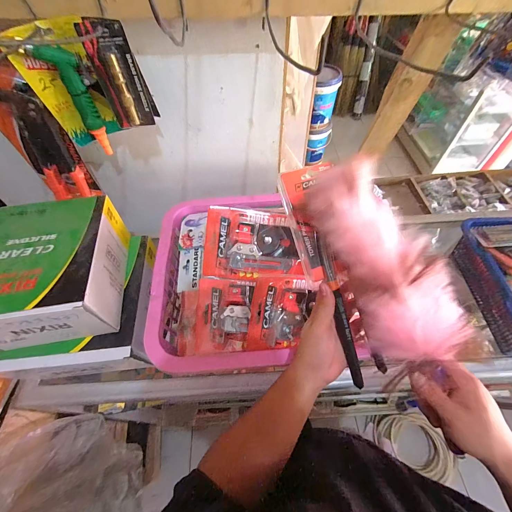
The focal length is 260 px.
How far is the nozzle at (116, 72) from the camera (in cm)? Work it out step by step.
Opposite edges: (93, 17), (140, 126)
True span ≈ 17.8 cm
Span in the image = √((140 − 93)² + (126 − 17)²) = 119 px
Distance from the camera = focal length × true span / span in the image = 260 × 17.8 / 119 = 38.9 cm
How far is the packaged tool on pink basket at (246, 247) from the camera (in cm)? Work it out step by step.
Opposite edges: (202, 269), (302, 269)
True span ≈ 14.6 cm
Span in the image = 302 − 202 = 100 px
Distance from the camera = focal length × true span / span in the image = 260 × 14.6 / 100 = 38.0 cm
